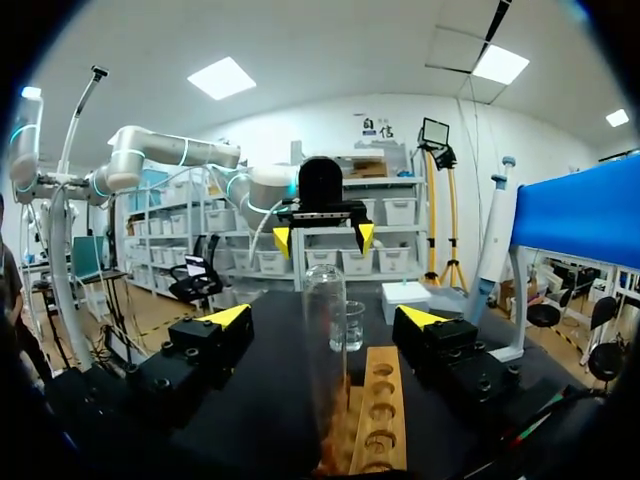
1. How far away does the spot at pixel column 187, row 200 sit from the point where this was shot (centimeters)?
Approximately 217.1 centimeters
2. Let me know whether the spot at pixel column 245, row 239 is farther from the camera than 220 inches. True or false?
False
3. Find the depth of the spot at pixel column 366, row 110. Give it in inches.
Approximately 87.6 inches
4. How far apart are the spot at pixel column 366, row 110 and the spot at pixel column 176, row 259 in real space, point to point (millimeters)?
Approximately 3059 millimeters
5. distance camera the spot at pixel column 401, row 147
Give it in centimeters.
Approximately 215.5 centimeters
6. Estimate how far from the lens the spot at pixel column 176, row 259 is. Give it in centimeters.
Approximately 226.2 centimeters
